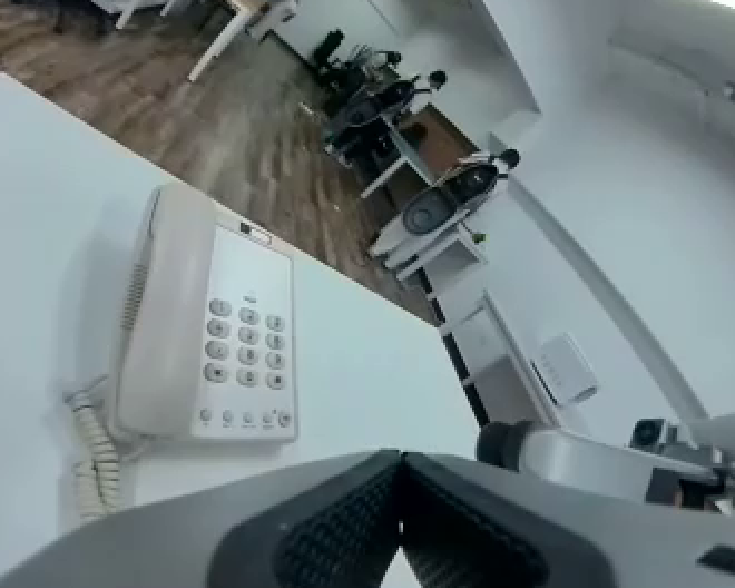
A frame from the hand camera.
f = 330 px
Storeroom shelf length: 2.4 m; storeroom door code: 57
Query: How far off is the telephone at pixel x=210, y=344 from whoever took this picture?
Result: 0.25 metres
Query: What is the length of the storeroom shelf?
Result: The storeroom shelf is 2.4 m long.
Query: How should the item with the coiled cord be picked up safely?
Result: Grip it firmly by its body and keep the coiled cord from snagging so the handset doesn't fall off.
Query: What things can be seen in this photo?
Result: There is a corded telephone on a white table, a gripper at the bottom edge, other tables and equipment in the background, a wood-look floor and white walls.
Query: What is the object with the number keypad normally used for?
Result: Making and receiving calls
